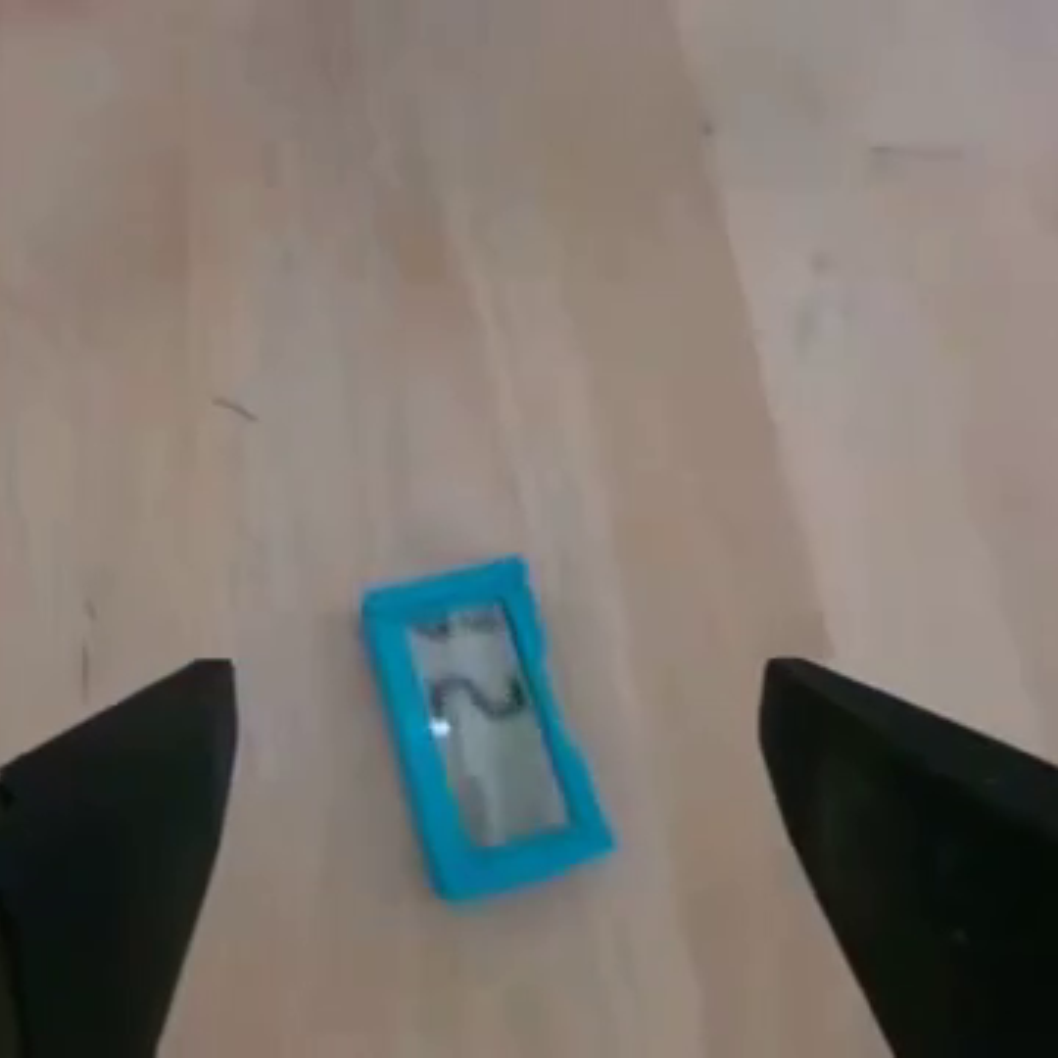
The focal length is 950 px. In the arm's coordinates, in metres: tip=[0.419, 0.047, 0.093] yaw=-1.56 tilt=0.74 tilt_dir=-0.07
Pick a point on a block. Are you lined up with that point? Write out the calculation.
Block: pixel (480, 730)
Spot straight below the gripper: (423, 782)
Offset right in the picture: about 0.012 m
Offset up in the picture: about 0.012 m
Picture right, in the arm's axes = (cos(yaw), sin(yaw)) = (cos(-1.56), sin(-1.56)) = (0.011, -1.000)
Picture up, in the arm's axes = (-sin(yaw), cos(yaw)) = (1.000, 0.011)
Move = offset right * picture right + offset up * picture up = 0.012 * (0.011, -1.000) + 0.012 * (1.000, 0.011) = (0.012, -0.012) m
New position = tip + move = (0.419, 0.047) + (0.012, -0.012) = (0.431, 0.035) m
Distance to move = sqrt(0.012^2 + (-0.012)^2) = 0.017 m
Lined up (within 0.02 m)? 0.017 < 0.02, so yes
